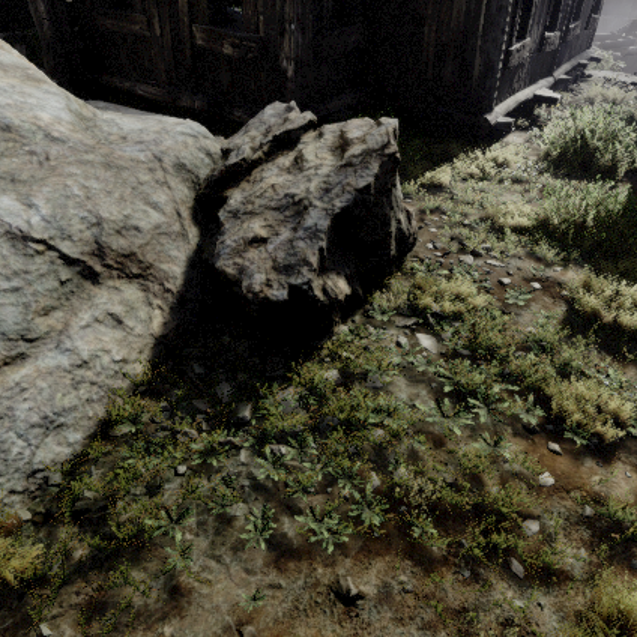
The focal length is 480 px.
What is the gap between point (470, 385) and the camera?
12.3 feet

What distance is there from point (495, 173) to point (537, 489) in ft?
20.0

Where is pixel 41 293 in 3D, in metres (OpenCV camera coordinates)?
(-1.89, -0.15, 3.57)

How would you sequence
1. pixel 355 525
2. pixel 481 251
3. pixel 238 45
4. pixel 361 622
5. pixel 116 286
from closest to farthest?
pixel 361 622 < pixel 355 525 < pixel 116 286 < pixel 481 251 < pixel 238 45

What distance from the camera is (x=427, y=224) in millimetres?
6244

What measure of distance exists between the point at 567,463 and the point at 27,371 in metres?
3.71

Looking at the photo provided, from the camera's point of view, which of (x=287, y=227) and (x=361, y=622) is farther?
(x=287, y=227)

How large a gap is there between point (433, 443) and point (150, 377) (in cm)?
223

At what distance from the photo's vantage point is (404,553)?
2.71 meters

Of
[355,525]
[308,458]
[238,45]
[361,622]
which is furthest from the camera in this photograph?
[238,45]

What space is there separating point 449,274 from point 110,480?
384 centimetres

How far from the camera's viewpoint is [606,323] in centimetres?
447

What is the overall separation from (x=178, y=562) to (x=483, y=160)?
7491 mm

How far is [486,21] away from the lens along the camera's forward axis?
7769 mm

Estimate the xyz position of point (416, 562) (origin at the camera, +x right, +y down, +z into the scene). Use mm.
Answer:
(584, 1443, 2669)

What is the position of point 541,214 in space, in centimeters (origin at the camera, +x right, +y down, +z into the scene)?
(296, -137, 623)

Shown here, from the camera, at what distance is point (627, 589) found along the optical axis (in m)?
2.32

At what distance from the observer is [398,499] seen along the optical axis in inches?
118

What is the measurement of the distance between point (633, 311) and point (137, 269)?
4510 millimetres

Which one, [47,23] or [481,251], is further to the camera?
[47,23]

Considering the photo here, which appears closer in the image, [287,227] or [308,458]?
[308,458]

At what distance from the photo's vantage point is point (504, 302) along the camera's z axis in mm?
4855

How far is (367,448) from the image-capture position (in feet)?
11.0
